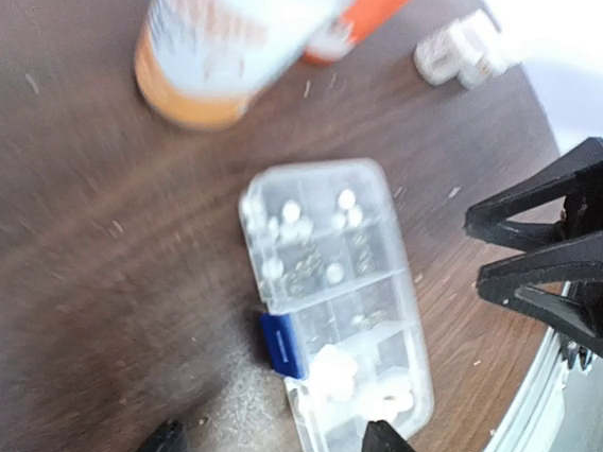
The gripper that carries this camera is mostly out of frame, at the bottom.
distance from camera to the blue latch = 5.0 in.
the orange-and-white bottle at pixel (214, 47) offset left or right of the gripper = Left 0.7 in.
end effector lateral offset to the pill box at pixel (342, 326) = Right 1.1 in.
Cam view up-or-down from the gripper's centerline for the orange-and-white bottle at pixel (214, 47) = Up.
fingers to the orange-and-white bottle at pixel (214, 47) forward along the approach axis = 1.7 in.
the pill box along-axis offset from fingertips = 2.5 in.
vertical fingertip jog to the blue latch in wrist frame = Up 0.2 in.
